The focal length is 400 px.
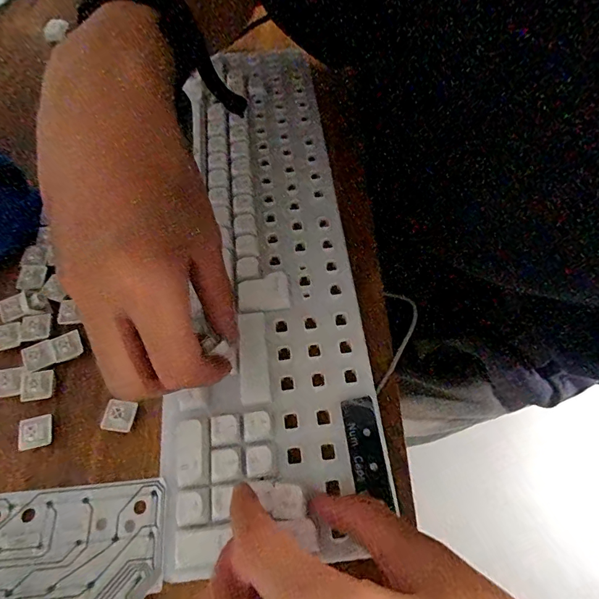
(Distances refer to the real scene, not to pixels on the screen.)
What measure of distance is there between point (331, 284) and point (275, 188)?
0.10 metres

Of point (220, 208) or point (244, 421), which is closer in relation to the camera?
point (244, 421)

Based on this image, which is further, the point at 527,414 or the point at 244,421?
the point at 527,414

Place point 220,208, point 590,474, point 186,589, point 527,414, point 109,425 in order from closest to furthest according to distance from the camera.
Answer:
1. point 186,589
2. point 109,425
3. point 220,208
4. point 590,474
5. point 527,414

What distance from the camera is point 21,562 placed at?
20.4 cm

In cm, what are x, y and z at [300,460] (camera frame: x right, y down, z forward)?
(0.1, 9.0, 22.5)

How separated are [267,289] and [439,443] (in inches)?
13.09

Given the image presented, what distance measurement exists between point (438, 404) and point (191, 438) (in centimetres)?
27.7

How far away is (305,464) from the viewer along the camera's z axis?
0.23 m

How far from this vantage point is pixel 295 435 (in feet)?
0.76

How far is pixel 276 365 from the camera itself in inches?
9.80

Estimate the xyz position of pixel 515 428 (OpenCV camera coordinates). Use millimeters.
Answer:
(245, 145, 454)

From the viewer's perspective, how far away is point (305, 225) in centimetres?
30.0

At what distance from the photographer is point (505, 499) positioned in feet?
1.38

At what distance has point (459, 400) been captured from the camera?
0.41 metres

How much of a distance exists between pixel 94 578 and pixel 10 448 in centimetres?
9.1

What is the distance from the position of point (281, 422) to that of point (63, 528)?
12.6cm

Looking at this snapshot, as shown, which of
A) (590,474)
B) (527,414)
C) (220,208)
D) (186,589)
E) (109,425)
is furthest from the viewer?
(527,414)

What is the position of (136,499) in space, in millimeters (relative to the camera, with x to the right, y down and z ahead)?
(-89, 108, 218)

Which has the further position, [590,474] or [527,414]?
[527,414]

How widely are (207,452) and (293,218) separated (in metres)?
0.17

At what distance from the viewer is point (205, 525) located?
0.681ft

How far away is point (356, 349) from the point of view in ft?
0.83
